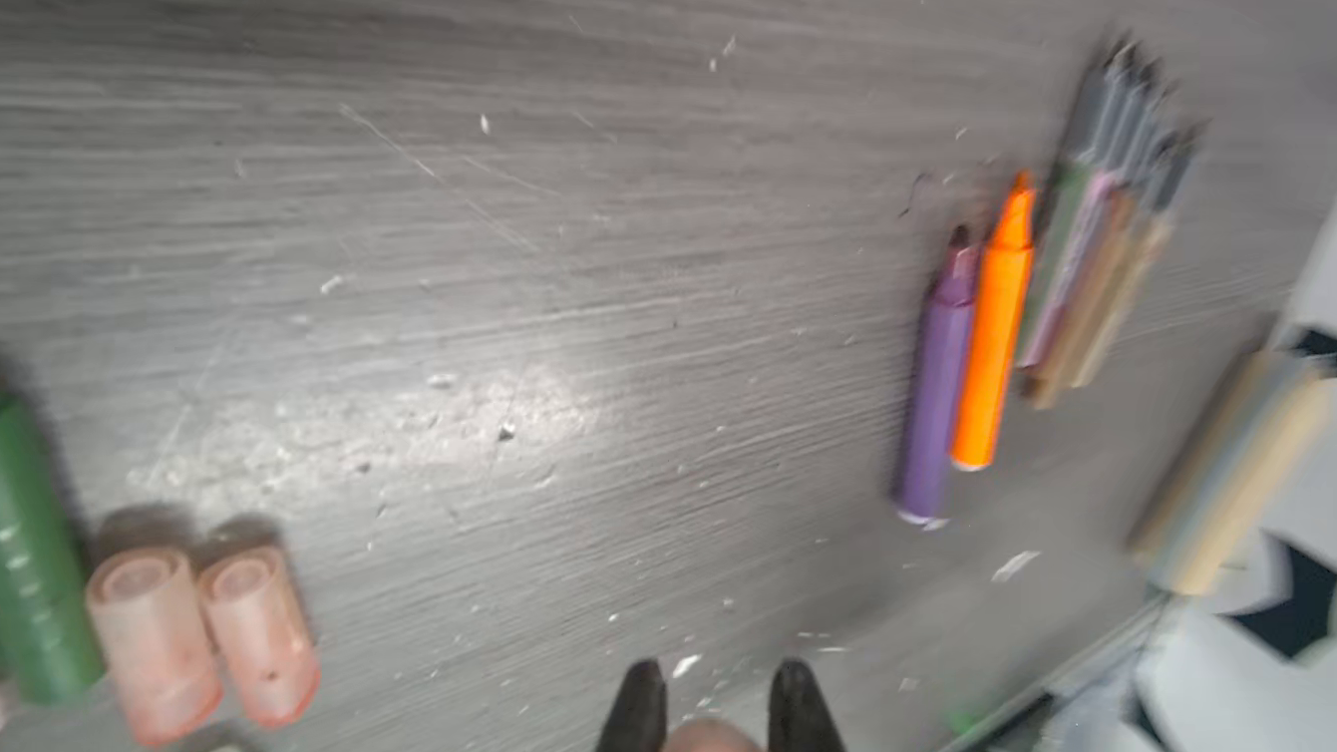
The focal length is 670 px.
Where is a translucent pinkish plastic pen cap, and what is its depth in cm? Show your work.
Location: (141, 597)
Edges: (126, 550), (187, 732)
Size in pixels = sqrt((187 - 126)^2 + (732 - 550)^2) = 192 px
True size: about 3.9 cm
Depth = focal length * true size / size in pixels = 670 * 3.9 / 192 = 13.6 cm
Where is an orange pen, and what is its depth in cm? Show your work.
Location: (1011, 248)
Edges: (970, 470), (1023, 171)
Size in pixels = sqrt((1023 - 970)^2 + (470 - 171)^2) = 304 px
True size: about 11.9 cm
Depth = focal length * true size / size in pixels = 670 * 11.9 / 304 = 26.2 cm
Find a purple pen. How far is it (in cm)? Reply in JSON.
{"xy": [951, 303], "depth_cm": 23.8}
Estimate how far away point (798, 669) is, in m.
0.085
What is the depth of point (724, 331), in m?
0.198
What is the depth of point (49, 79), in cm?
10.2
